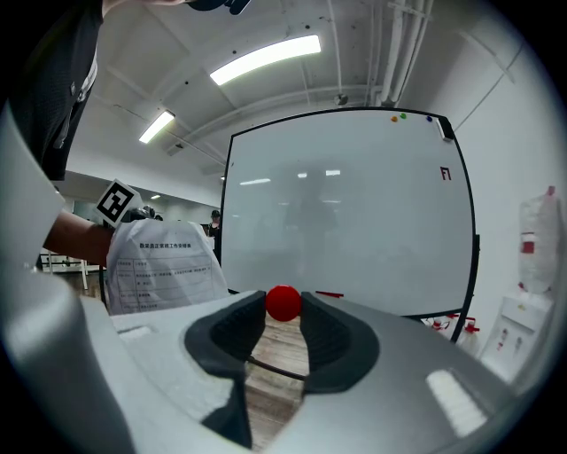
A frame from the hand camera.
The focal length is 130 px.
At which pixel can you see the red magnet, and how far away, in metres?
(x=283, y=302), 0.106m
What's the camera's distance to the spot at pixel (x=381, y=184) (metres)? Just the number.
0.426
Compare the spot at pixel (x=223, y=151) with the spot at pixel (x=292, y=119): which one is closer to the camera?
spot at pixel (x=292, y=119)
